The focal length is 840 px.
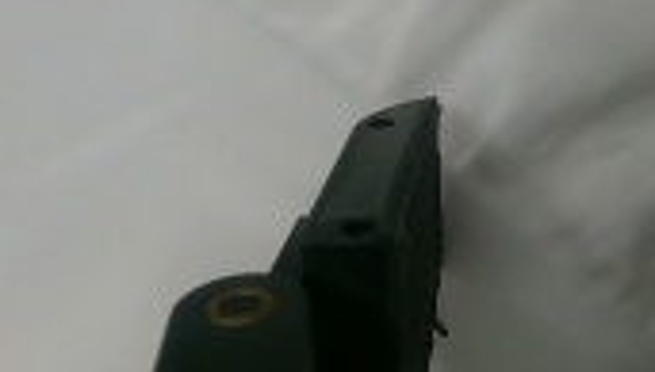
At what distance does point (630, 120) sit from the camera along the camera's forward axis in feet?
0.469

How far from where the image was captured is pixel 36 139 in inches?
6.52

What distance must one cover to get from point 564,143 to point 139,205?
77 millimetres

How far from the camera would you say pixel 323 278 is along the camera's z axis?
0.079m

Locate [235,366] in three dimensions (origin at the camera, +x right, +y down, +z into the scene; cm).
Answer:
(-0.7, 1.4, 7.0)

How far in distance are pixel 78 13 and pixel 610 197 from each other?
10.7 centimetres

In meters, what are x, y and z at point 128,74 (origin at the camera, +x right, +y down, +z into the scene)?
(-0.036, -0.021, 0.166)

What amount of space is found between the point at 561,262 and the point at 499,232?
1.2cm

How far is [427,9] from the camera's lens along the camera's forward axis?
6.28 inches

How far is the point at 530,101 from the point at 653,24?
0.091 feet

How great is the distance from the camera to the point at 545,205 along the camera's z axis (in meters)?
0.140

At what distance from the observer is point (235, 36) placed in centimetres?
16.8

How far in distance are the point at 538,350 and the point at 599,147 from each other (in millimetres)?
38

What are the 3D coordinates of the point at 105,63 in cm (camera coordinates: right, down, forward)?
(-4.0, -2.3, 16.7)

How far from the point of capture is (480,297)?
0.438 ft

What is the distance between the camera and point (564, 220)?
13.7 cm

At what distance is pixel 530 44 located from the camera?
0.150 m

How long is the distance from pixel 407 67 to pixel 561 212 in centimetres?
4.1
